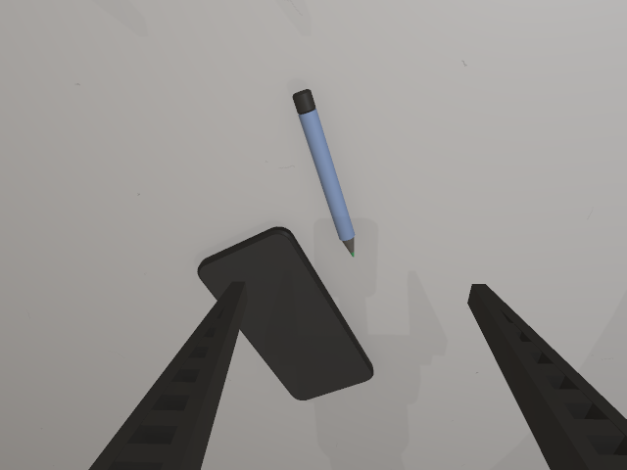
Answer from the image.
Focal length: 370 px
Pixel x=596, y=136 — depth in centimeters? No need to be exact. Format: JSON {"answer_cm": 20}
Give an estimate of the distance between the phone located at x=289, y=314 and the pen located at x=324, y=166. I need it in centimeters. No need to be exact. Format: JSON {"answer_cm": 11}
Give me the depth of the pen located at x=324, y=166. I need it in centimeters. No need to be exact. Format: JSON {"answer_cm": 20}
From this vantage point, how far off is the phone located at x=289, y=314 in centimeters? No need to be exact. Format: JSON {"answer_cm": 25}
